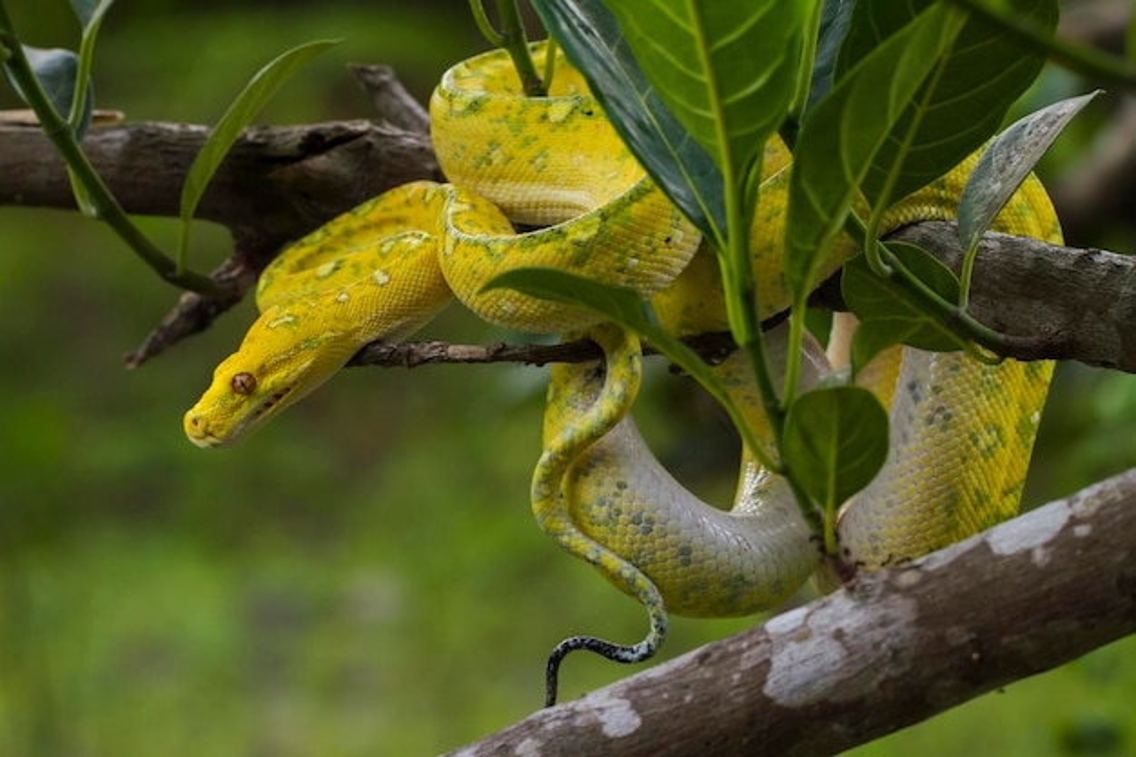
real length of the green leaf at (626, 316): 8.5 cm
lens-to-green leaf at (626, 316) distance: 56.9 cm
